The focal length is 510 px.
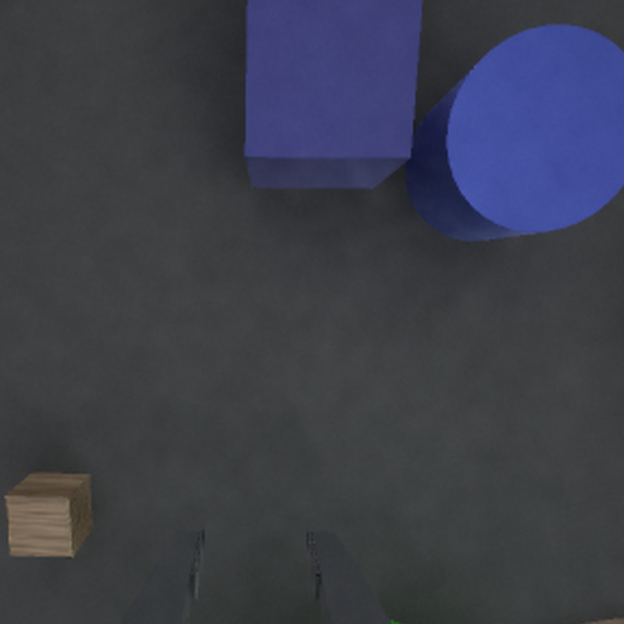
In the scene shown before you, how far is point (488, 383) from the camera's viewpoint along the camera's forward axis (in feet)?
0.511

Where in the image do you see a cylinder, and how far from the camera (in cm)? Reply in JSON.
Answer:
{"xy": [529, 138], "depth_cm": 11.7}

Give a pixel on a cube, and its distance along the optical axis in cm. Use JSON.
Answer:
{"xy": [48, 514], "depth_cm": 12.9}

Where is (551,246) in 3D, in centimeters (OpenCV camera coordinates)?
(6.5, -1.6, 15.4)

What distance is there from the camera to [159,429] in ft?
0.488

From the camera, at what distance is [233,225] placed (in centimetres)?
14.6

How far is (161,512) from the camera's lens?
151 millimetres

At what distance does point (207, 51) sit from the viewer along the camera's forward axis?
142mm

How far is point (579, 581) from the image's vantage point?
163 mm

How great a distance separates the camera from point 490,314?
0.154 m

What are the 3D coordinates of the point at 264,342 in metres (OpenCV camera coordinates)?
(-0.015, 0.010, 0.149)

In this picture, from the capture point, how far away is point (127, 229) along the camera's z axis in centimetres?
14.4
